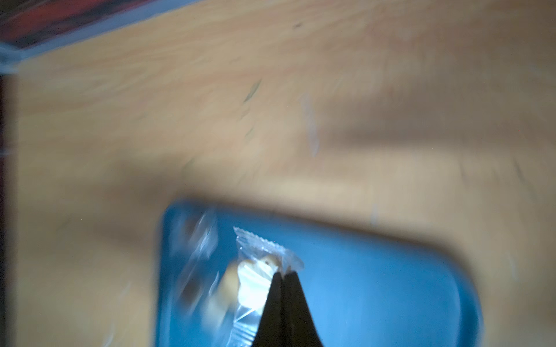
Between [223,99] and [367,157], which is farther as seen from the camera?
[223,99]

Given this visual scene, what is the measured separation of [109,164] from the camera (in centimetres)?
29.1

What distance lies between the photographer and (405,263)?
15.6 cm

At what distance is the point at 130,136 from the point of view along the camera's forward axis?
0.275 m

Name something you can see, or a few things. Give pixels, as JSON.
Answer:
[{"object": "wrapper", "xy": [258, 261]}]

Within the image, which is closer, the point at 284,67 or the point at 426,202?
the point at 426,202

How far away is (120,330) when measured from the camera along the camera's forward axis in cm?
28.5

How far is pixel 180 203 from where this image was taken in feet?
0.786

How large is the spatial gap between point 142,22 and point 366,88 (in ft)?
1.004

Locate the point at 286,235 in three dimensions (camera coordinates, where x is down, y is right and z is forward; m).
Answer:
(0.058, 0.005, 0.191)

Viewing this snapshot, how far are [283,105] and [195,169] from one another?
0.127 metres

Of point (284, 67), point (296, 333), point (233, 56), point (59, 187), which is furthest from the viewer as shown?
point (59, 187)

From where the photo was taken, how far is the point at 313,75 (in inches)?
7.20

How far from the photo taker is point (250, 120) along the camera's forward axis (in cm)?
20.7

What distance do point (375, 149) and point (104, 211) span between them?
1.245 ft

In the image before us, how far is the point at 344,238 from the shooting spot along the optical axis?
0.173 meters

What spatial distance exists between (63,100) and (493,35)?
565 mm

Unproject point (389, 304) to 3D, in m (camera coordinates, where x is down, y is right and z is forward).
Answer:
(0.102, 0.089, 0.160)
